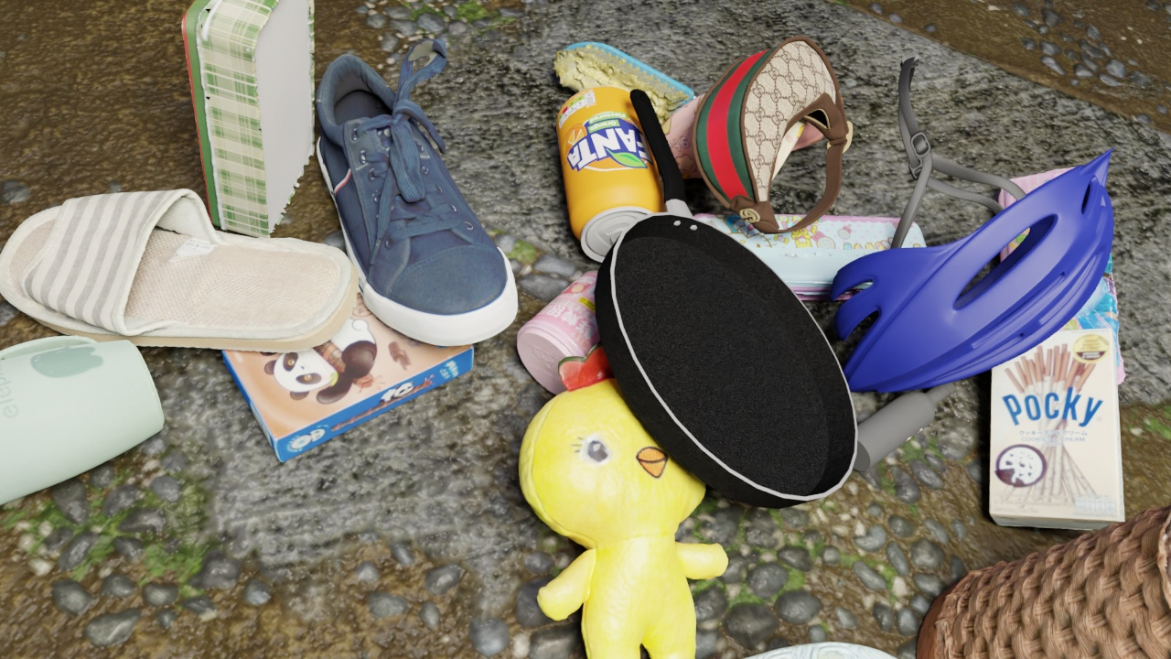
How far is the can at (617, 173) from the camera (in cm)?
70.8
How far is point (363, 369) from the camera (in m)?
0.582
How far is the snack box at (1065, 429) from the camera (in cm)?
61.7
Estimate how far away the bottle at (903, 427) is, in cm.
63.9
